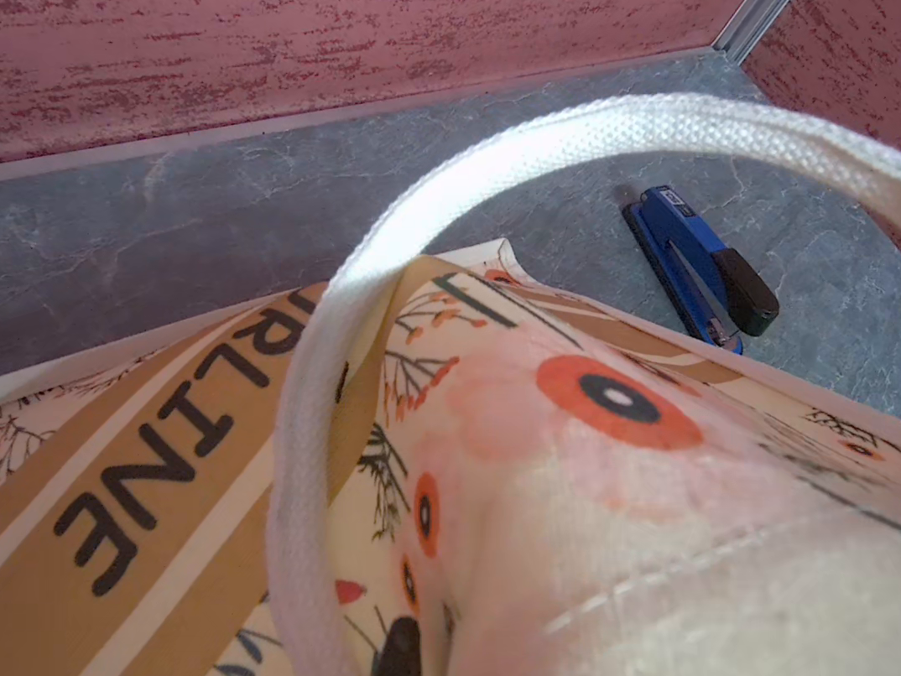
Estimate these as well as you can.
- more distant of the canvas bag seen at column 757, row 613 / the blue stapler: the blue stapler
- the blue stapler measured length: 141 millimetres
